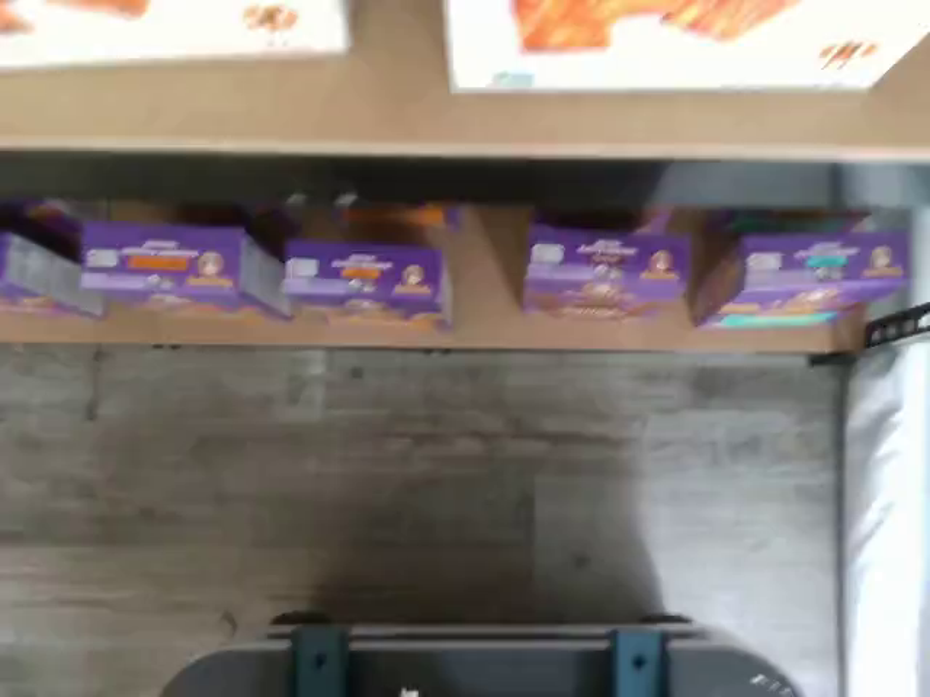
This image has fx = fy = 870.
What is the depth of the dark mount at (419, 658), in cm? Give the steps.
Real size: about 43.4 cm
Opposite edges: (198, 658), (763, 658)
Apparent size = 763 - 198 = 565 px
Distance from the camera = focal length * real size / apparent size = 870 * 43.4 / 565 = 66.8 cm
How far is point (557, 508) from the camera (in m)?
1.012
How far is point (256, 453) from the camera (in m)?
1.031
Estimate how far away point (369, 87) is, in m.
0.303
